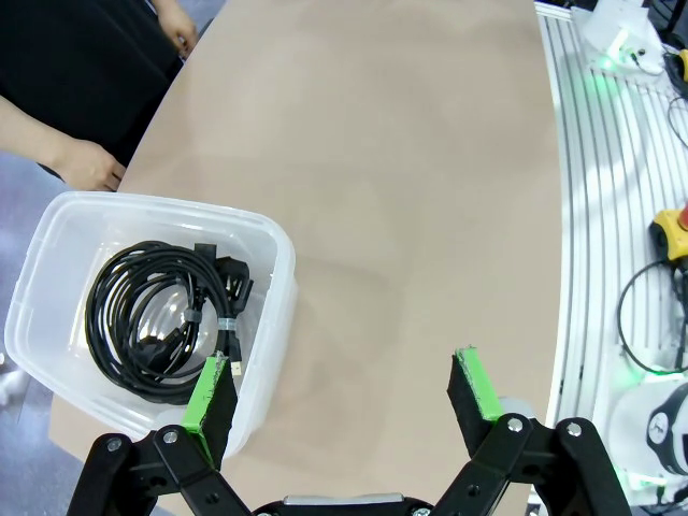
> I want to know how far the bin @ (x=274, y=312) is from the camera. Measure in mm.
293 millimetres
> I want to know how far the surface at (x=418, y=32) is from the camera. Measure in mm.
528 millimetres
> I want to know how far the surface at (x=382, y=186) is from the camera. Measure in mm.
443 millimetres
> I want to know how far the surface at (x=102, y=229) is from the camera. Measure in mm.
423 millimetres
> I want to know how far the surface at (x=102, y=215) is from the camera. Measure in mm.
389 millimetres
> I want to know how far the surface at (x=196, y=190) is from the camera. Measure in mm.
480 millimetres
